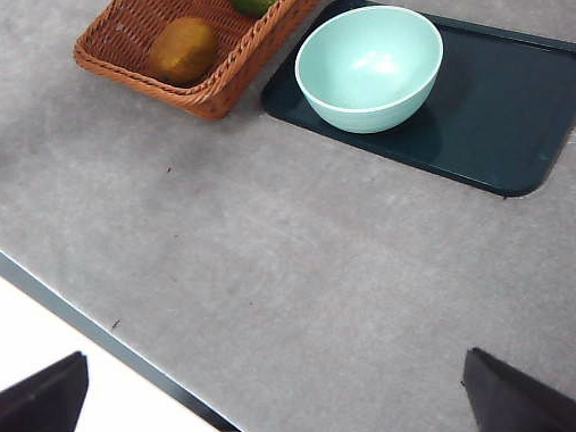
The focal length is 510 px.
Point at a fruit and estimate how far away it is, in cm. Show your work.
Position in the image: (182, 54)
Endpoints: (162, 32), (206, 71)
Apparent span = sqrt((206 - 162)^2 + (71 - 32)^2) = 59 px
Real span: about 5.7 cm
Depth = focal length * real span / apparent span = 510 * 5.7 / 59 = 49.3 cm
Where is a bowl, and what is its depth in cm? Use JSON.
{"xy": [366, 67], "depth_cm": 47.9}
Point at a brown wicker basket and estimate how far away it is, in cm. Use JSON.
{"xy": [111, 50], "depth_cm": 55.1}
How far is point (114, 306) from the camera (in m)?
0.436
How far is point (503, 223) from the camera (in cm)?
38.7
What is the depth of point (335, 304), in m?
0.388
